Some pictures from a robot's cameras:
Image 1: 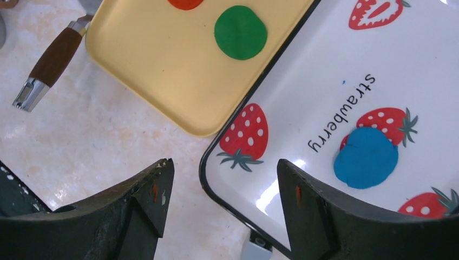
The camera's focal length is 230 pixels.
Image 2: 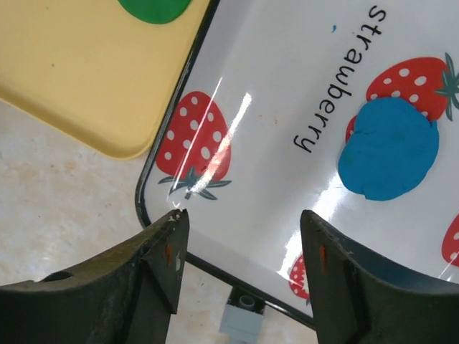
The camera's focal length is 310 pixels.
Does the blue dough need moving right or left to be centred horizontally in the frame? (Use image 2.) left
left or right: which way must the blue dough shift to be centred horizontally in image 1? left
